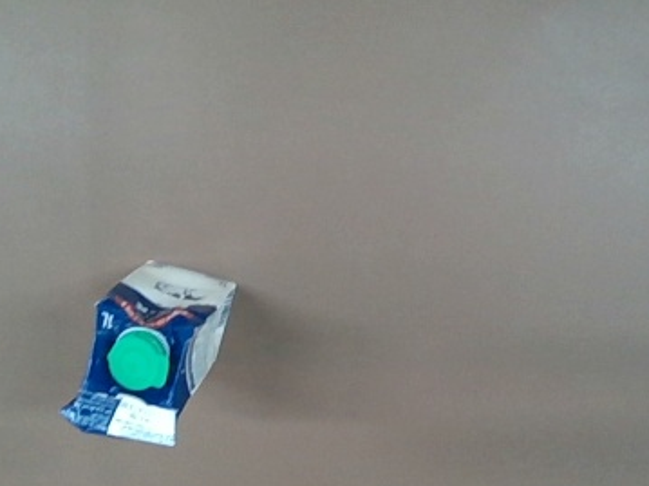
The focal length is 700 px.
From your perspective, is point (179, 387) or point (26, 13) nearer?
point (179, 387)

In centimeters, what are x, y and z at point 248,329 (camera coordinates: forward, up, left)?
(58.1, -7.3, 6.3)

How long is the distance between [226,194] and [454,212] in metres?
0.186

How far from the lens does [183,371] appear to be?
39.7cm

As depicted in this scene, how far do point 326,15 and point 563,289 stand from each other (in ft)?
0.971

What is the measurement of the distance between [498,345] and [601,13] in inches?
10.99

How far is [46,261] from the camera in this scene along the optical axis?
56.9 centimetres

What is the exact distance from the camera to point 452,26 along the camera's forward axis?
565 millimetres

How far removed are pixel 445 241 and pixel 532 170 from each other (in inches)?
3.57

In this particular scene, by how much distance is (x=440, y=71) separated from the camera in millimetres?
568

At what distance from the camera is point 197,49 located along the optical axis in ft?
1.834

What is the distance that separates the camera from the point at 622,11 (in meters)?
0.570

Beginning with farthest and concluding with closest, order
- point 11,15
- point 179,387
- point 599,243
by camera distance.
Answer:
point 599,243
point 11,15
point 179,387

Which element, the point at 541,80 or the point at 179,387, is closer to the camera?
the point at 179,387

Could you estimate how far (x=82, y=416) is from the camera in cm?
38.4

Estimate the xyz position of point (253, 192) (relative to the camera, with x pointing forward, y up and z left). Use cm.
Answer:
(57.1, 4.0, 5.7)

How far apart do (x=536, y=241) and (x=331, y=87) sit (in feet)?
0.687

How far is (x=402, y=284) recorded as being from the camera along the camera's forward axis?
1.912 ft

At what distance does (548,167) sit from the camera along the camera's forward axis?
579 mm

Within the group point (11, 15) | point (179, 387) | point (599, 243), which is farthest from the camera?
point (599, 243)

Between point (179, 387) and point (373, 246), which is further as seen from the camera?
point (373, 246)

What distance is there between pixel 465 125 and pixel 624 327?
0.221m

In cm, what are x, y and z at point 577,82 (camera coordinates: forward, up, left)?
(57.4, 12.8, -20.3)
